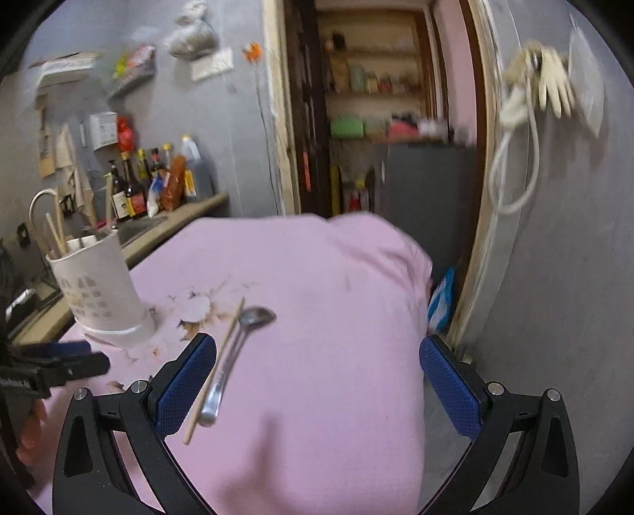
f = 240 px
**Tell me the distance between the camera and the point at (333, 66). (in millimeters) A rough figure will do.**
1469

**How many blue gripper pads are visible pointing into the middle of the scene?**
Two blue pads are visible.

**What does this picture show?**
A wide-angle view from a gripper with blue pads shows a pink-covered surface holding a metal spoon, a thin stick and a white utensil holder, with a counter of bottles and an open doorway behind.

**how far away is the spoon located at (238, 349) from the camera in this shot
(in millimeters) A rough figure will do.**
220

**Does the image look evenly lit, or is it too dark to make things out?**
It is lit well enough to make out the main objects clearly.

